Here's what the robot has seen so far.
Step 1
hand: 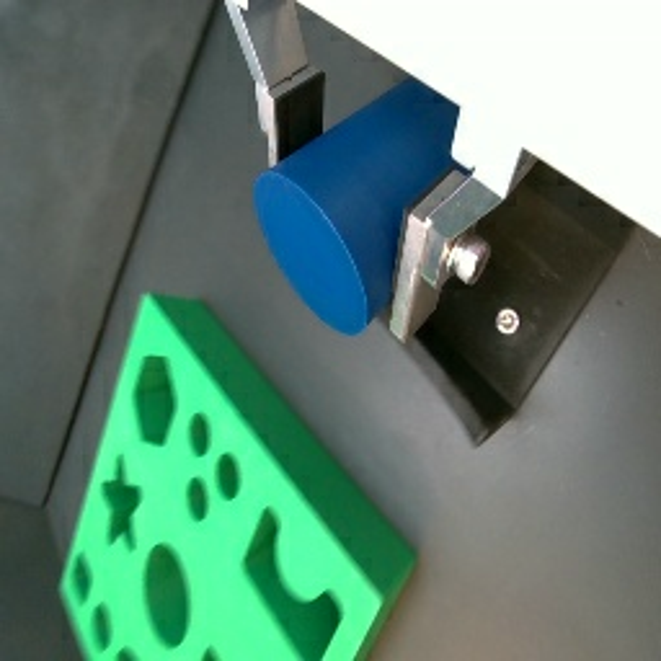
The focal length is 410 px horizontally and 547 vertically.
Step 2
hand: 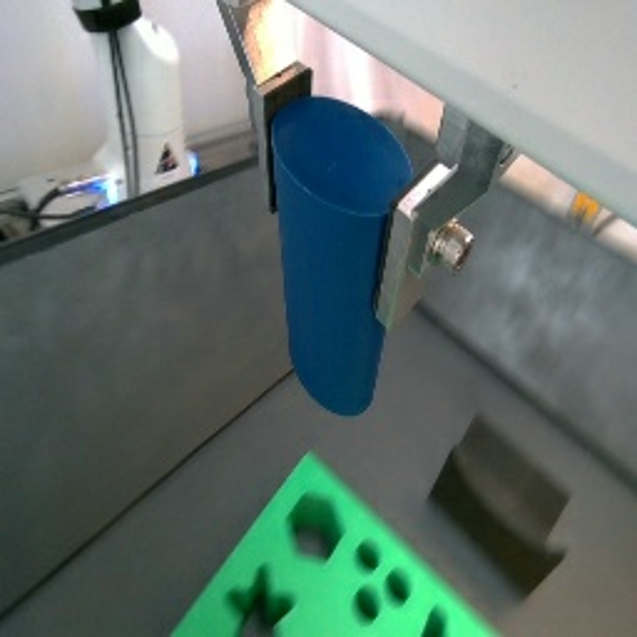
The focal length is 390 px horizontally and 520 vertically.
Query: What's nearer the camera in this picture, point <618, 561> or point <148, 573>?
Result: point <148, 573>
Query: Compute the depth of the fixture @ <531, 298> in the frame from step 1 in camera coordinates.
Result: 20 centimeters
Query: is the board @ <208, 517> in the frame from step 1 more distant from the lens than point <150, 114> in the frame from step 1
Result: nope
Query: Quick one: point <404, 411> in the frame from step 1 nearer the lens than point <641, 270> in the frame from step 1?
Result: nope
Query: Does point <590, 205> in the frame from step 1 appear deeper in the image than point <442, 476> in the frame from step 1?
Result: nope
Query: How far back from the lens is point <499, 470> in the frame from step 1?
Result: 21 centimeters
